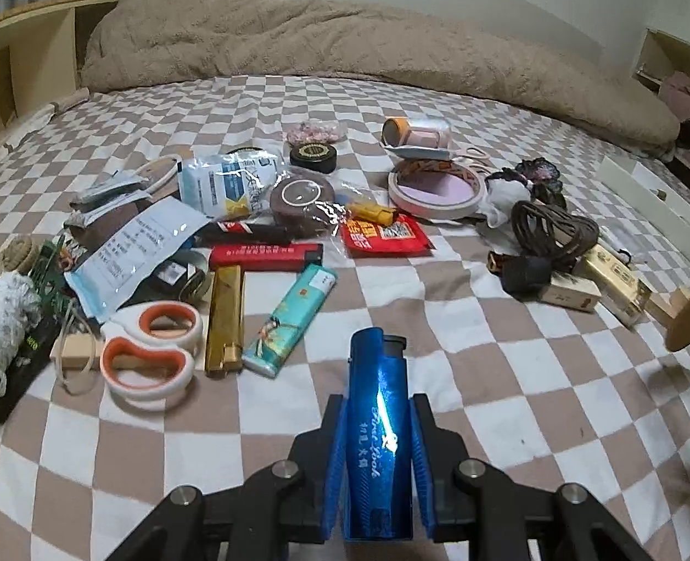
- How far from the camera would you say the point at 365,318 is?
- It's about 7.8 in away.
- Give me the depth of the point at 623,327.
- Approximately 8.3 in.
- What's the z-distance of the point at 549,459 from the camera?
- About 5.3 in.
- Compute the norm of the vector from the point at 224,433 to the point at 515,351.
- ~6.7 in
